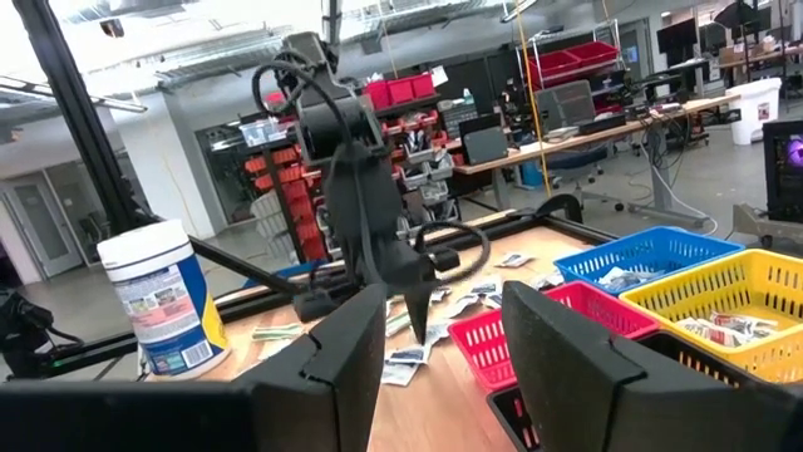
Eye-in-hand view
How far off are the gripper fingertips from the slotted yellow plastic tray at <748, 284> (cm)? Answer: 43.1
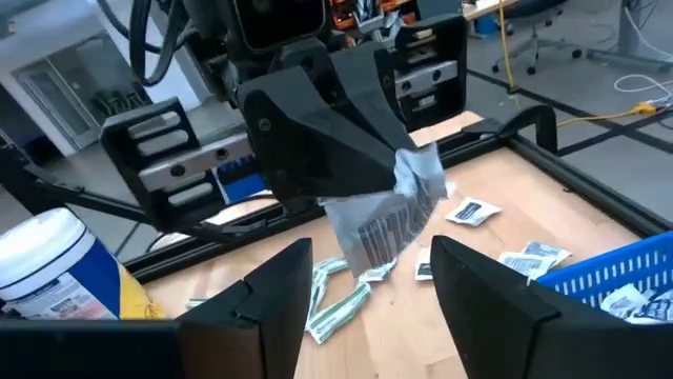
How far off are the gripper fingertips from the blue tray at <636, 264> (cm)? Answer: 29.7
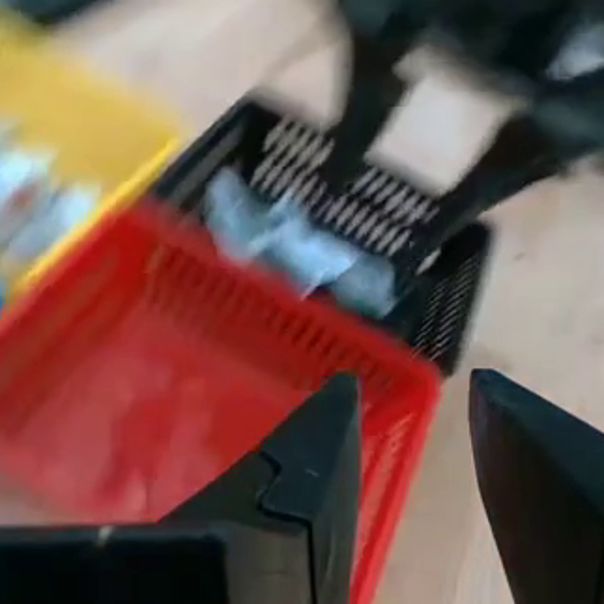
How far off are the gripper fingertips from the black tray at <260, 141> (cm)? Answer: 25.7
